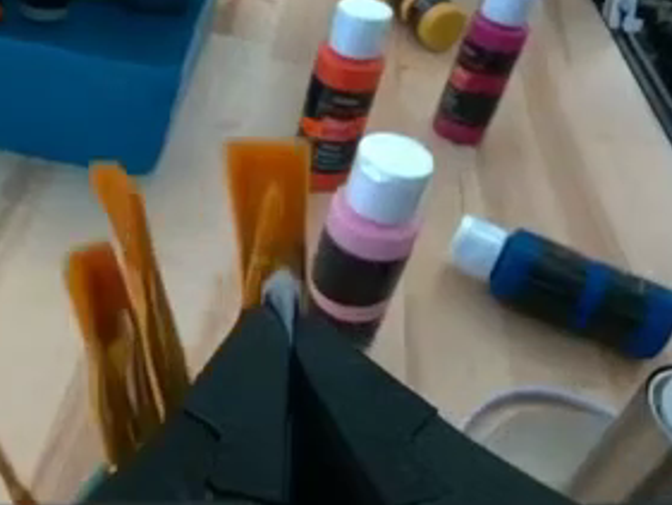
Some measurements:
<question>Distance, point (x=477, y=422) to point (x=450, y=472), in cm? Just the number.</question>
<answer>26.6</answer>
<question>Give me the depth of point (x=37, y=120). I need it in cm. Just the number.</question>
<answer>35.9</answer>
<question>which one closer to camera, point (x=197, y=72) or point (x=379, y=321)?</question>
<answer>point (x=379, y=321)</answer>
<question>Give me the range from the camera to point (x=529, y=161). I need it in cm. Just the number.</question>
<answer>49.2</answer>
